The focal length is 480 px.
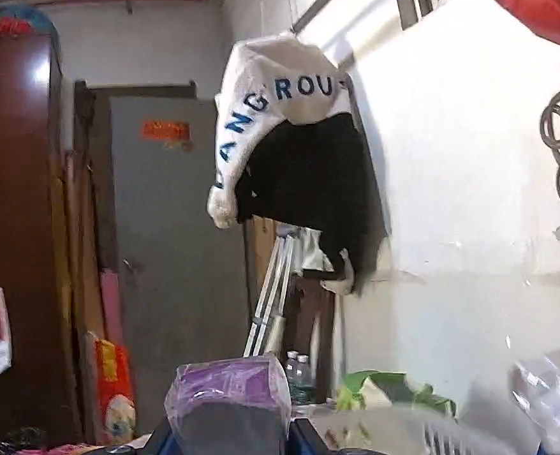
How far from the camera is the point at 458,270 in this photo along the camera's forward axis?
1083mm

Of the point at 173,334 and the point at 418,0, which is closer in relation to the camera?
the point at 418,0

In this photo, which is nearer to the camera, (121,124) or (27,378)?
(27,378)

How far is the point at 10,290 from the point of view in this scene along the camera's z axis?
2047 mm

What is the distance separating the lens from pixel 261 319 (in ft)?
6.556

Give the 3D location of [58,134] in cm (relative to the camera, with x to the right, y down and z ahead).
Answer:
(-123.3, -57.7, 247.6)

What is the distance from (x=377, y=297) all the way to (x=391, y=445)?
3.489ft

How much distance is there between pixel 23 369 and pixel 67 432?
394 millimetres

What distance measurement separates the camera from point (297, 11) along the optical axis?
1.918 meters

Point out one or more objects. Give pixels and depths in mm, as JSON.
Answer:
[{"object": "grey door", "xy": [165, 265], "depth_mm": 2642}, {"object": "wall", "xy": [458, 145], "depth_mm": 1072}]

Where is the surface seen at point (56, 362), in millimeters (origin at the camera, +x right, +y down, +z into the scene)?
(-1101, 637, 2088)

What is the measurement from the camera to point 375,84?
1397mm

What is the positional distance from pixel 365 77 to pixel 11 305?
6.170 feet

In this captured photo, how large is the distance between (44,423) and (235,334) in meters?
1.205

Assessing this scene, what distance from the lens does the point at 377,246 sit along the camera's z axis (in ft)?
4.713

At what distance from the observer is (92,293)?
8.191 ft

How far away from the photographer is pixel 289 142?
1.405 m

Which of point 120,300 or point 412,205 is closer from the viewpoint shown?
point 412,205
